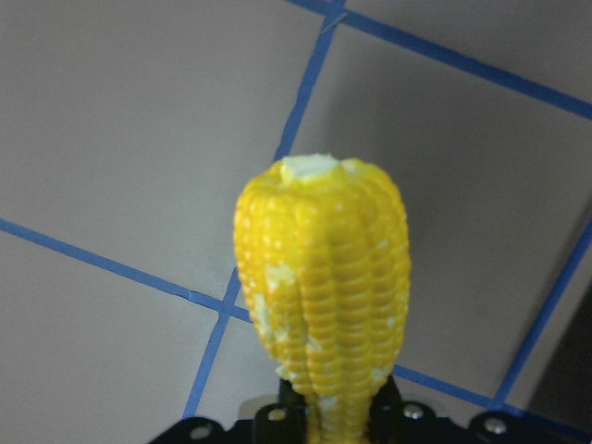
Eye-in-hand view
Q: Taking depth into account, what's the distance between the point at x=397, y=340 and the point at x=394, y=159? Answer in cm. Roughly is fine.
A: around 22 cm
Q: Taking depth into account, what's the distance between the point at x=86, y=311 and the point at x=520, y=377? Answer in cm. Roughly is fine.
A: around 37 cm
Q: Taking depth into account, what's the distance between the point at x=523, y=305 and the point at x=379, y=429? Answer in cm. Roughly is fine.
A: around 28 cm
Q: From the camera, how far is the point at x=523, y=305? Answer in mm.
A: around 337 mm
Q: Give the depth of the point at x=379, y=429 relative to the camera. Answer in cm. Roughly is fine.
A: around 11 cm
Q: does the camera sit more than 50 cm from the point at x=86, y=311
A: no
